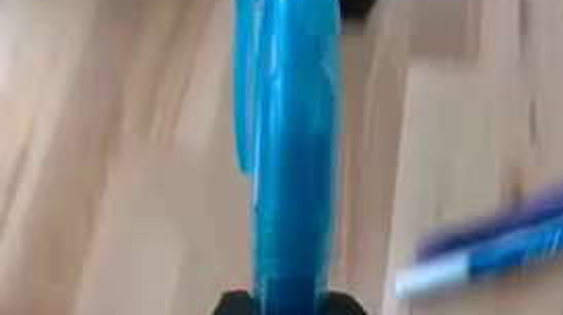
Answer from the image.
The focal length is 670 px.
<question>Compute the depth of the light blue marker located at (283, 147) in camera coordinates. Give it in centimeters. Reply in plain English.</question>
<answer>The z-distance from the camera to the light blue marker located at (283, 147) is 9.5 cm.</answer>
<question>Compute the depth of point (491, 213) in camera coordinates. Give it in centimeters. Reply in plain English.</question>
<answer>The z-distance from the camera to point (491, 213) is 29.1 cm.</answer>
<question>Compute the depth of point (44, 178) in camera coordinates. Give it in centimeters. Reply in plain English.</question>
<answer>The z-distance from the camera to point (44, 178) is 31.5 cm.</answer>
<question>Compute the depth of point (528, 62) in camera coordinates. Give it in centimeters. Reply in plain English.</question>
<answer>The z-distance from the camera to point (528, 62) is 32.4 cm.</answer>
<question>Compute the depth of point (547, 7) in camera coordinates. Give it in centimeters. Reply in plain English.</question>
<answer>The z-distance from the camera to point (547, 7) is 33.8 cm.</answer>
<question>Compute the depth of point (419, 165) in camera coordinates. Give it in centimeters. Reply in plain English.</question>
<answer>The z-distance from the camera to point (419, 165) is 30.3 cm.</answer>
